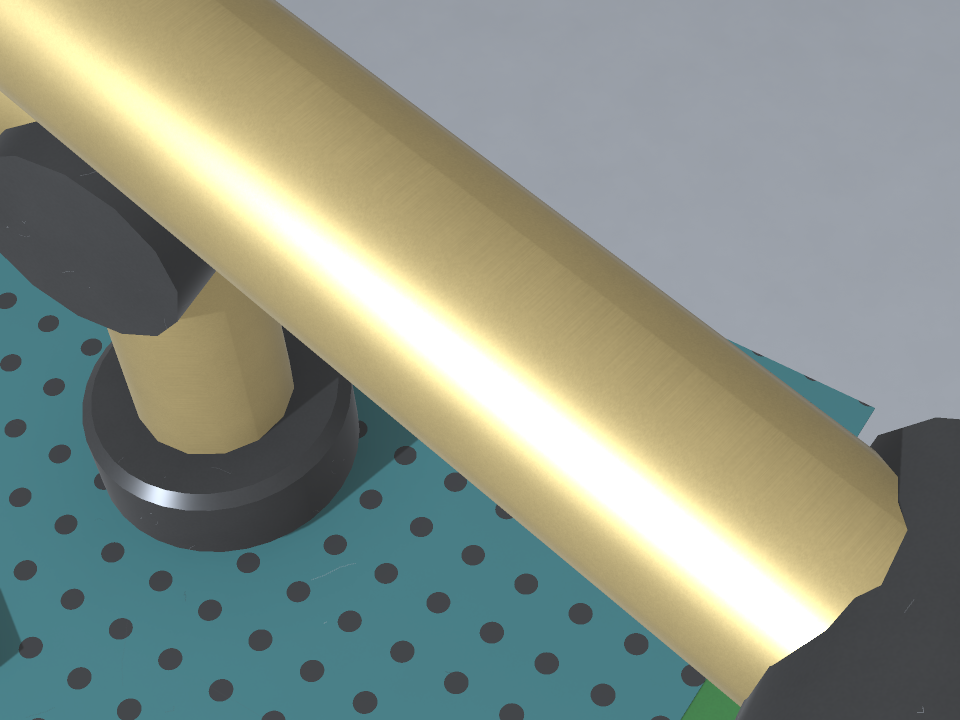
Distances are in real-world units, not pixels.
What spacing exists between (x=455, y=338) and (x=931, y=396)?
1209 mm

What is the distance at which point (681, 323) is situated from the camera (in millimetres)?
348

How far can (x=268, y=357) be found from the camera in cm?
58.1

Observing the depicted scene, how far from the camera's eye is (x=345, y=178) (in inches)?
14.11

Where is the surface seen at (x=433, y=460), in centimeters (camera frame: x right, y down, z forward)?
(-1.6, 3.6, 63.7)

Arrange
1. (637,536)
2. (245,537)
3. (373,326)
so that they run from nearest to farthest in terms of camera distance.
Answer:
1. (637,536)
2. (373,326)
3. (245,537)

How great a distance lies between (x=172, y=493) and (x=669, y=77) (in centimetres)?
120.7

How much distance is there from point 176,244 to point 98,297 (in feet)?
0.141

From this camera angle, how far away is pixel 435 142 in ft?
1.207

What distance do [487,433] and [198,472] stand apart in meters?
0.269

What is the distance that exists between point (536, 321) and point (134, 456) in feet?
0.955

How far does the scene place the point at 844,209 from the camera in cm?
161.7

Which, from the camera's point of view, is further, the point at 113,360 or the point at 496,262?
the point at 113,360

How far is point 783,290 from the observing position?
156.6 centimetres

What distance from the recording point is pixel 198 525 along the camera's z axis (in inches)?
23.65

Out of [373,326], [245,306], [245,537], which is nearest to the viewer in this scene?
[373,326]

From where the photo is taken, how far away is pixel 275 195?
36.2 cm

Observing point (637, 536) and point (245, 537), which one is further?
point (245, 537)

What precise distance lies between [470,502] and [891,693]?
1.096 feet

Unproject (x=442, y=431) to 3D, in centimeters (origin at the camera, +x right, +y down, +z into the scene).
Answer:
(-0.7, 1.4, 35.5)

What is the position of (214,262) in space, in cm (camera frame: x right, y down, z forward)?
(-5.7, -2.1, 38.4)

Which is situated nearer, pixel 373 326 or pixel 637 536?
pixel 637 536

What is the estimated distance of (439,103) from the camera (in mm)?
1718
